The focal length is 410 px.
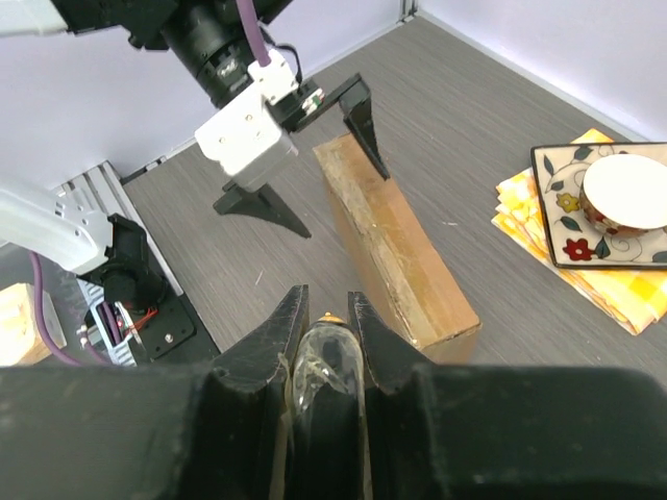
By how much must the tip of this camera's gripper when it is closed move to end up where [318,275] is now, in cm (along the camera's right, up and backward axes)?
(-2.1, -1.9, -44.1)

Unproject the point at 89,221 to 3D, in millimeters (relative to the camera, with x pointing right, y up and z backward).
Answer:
(-272, 31, -448)

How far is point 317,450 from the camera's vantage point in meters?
0.075

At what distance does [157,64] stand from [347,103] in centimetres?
55.7

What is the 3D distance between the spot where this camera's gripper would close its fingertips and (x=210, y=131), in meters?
0.141

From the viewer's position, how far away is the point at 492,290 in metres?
0.550

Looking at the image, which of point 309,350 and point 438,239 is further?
point 438,239

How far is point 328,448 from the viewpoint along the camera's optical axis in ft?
0.245

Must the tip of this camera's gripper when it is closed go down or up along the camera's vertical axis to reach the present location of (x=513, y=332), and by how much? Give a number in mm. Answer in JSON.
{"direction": "down", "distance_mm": 88}

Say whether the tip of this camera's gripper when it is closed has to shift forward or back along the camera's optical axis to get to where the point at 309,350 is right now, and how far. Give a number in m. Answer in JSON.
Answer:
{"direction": "back", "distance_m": 0.059}

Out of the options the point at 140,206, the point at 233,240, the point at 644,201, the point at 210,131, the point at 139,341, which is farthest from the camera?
the point at 140,206

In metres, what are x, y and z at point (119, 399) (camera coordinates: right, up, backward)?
(-0.017, -0.012, -0.032)

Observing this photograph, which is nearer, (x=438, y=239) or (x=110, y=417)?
(x=110, y=417)

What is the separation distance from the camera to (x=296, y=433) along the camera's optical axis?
78 millimetres

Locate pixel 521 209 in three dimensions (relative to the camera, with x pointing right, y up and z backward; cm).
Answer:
(27.2, 5.8, -59.2)

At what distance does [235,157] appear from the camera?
0.757ft

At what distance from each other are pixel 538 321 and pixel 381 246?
0.889 feet

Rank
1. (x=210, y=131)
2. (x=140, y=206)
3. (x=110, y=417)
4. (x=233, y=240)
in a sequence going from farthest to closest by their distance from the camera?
1. (x=140, y=206)
2. (x=233, y=240)
3. (x=210, y=131)
4. (x=110, y=417)

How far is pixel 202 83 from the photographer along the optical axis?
30.1 cm

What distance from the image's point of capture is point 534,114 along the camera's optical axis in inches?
27.51

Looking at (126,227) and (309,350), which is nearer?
(309,350)

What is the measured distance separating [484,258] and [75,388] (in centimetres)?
58.9

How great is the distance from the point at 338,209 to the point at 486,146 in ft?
1.088

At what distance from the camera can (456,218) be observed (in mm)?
613

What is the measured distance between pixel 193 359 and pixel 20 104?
0.470 meters

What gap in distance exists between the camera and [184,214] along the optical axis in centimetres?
67.6

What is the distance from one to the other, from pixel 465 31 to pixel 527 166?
0.372 m
